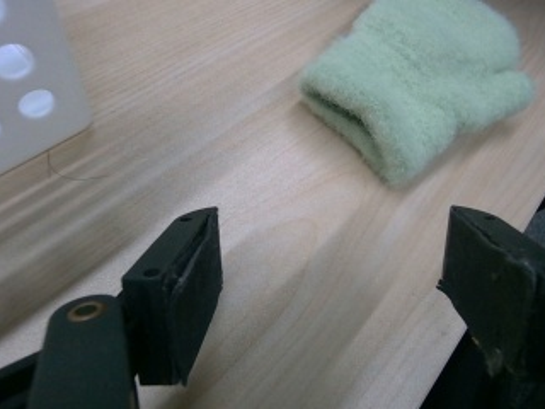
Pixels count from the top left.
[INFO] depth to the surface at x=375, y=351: 113mm.
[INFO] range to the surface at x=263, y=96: 152mm.
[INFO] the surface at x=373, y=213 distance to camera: 136mm.
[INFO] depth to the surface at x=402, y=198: 141mm.
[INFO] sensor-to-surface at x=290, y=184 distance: 136mm.
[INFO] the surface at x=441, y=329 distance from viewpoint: 119mm.
